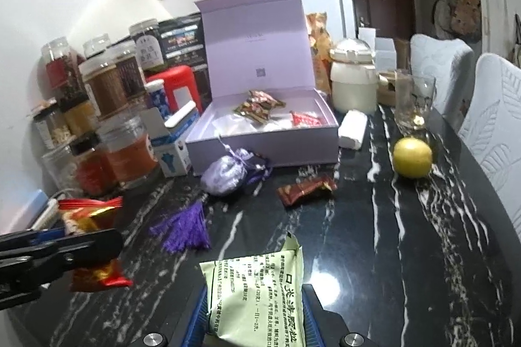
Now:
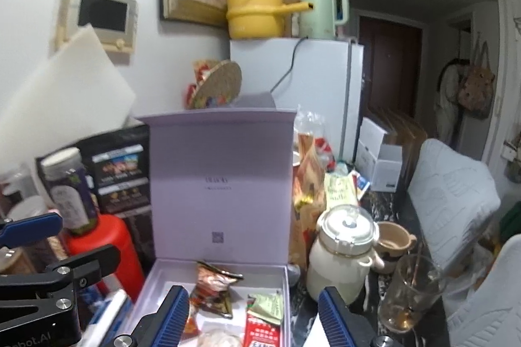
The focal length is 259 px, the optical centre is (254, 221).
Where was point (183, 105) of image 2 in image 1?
hidden
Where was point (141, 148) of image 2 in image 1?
[196, 27]
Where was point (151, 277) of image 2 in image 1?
[211, 106]
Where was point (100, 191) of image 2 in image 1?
[167, 56]
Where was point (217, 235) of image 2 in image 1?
[260, 71]
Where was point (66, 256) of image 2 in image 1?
[146, 83]
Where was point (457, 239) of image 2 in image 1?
[447, 83]
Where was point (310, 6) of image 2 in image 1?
out of view
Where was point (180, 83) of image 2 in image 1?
hidden
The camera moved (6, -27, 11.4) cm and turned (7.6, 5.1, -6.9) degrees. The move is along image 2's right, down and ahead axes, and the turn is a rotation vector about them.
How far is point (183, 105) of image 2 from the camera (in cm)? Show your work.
Same point in image 1: hidden, so can't triangulate
Depth ≈ 80.2 cm
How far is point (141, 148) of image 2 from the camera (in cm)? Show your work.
Same point in image 1: (196, 27)
Lens distortion: too large to triangulate
Depth ≈ 37.4 cm
